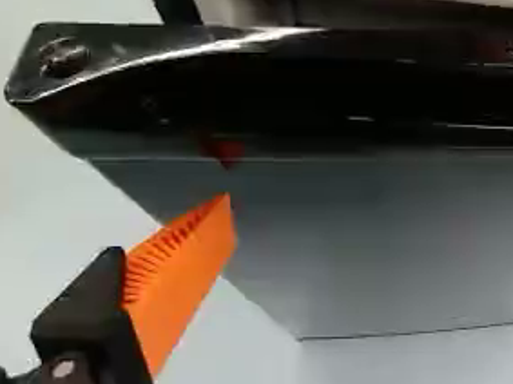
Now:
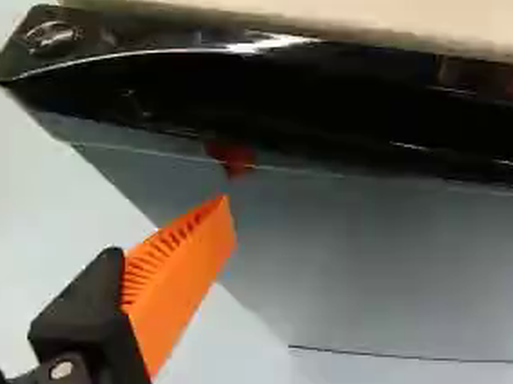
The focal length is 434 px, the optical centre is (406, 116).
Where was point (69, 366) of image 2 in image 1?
on the gripper
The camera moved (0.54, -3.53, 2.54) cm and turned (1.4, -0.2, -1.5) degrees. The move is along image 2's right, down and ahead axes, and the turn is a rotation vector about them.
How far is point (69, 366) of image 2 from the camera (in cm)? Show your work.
Match in image 1: it moves with the camera, so can't triangulate
Depth by eye ~ 10.1 cm
